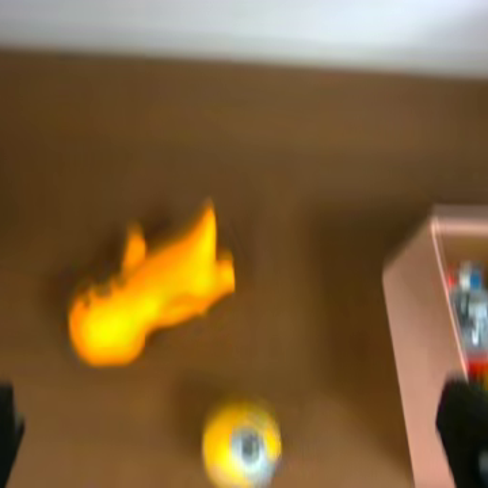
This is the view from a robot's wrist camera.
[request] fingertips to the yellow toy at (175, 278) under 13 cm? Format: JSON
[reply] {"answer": false}
